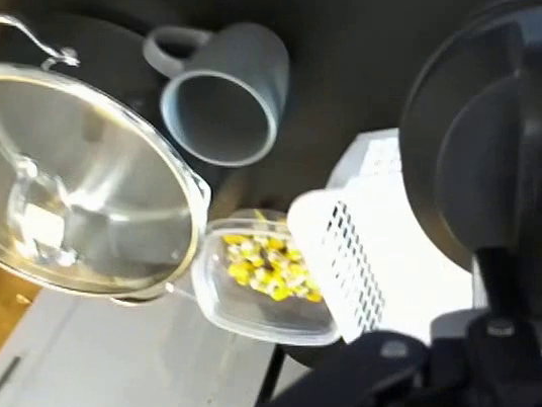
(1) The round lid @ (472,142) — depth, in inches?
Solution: The depth is 6.3 inches.
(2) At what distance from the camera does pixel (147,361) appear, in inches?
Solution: 65.5 inches.
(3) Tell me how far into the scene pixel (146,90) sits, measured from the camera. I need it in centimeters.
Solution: 63.5 centimeters from the camera.
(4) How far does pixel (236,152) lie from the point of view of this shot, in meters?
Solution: The camera is 0.620 meters from pixel (236,152).
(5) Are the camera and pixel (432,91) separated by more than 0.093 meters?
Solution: Yes
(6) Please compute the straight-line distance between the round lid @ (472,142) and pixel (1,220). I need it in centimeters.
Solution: It comes to 65.4 centimeters.
